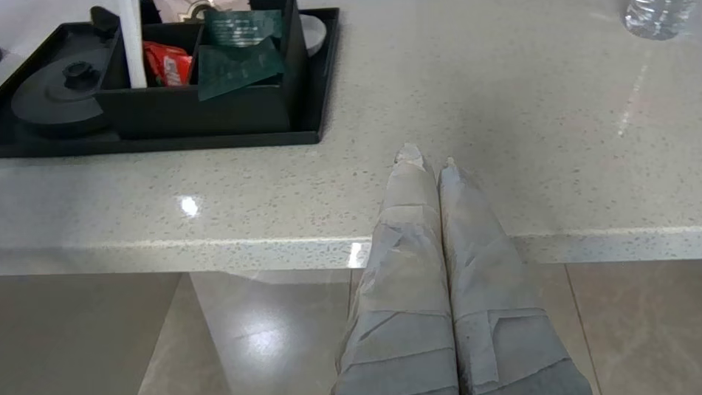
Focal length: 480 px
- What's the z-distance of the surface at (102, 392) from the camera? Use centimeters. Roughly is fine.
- About 106 cm.
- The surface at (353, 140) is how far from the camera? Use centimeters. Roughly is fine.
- About 40 cm.
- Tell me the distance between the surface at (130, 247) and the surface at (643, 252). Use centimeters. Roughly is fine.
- About 37 cm.
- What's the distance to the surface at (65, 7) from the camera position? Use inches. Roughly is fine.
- About 25 in.
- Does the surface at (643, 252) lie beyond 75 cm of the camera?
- No.
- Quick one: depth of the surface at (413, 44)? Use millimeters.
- About 488 mm.
